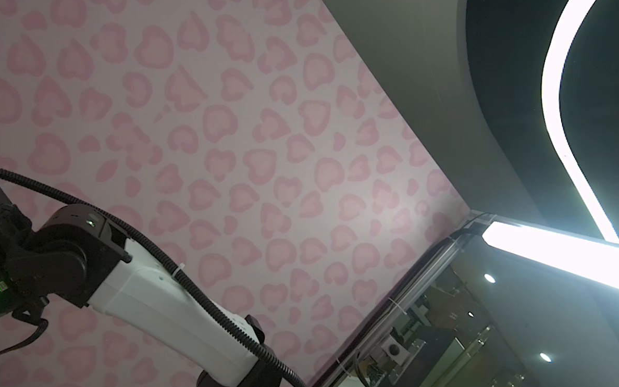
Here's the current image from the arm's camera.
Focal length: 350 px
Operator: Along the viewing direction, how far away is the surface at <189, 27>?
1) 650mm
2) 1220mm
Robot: 1
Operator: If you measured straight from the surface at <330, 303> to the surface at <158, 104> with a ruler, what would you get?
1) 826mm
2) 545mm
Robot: 2
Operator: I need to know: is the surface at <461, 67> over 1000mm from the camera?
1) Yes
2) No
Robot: 1
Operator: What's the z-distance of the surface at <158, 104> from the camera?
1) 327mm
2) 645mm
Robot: 2
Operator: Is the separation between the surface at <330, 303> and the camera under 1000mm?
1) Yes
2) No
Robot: 1
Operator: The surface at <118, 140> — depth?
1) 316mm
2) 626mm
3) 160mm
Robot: 2
